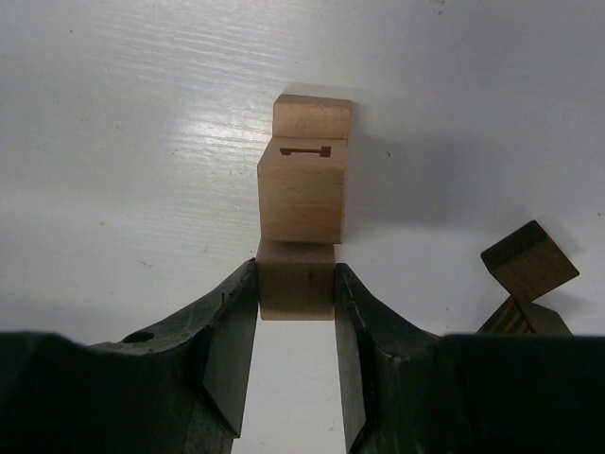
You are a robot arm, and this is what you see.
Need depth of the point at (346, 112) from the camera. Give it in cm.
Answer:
Its depth is about 14.1 cm.
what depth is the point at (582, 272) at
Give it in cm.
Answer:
Its depth is about 18.4 cm.
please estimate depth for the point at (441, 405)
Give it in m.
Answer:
It's about 0.037 m away.
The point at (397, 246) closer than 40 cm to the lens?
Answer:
Yes
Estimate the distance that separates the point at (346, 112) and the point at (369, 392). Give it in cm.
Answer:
roughly 10.7 cm
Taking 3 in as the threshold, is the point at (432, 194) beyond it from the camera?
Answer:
Yes
